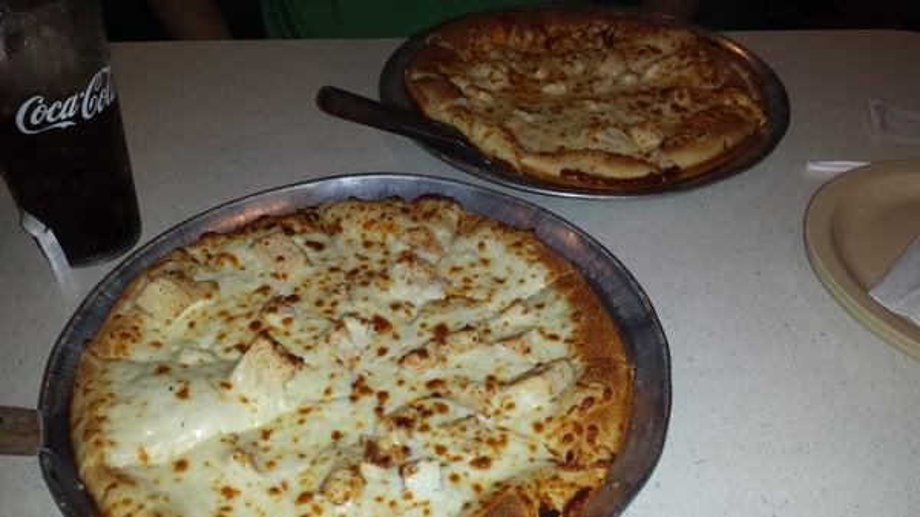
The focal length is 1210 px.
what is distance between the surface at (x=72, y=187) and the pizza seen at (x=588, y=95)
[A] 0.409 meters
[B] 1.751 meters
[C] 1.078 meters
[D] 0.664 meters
A

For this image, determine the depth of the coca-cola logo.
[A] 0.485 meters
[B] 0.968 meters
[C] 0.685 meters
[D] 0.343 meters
C

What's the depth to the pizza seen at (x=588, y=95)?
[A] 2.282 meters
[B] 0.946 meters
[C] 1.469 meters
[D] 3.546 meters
B

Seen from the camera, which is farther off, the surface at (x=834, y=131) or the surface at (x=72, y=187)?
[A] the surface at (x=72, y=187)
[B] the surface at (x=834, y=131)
B

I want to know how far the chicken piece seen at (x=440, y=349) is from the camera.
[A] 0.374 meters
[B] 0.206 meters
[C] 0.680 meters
C

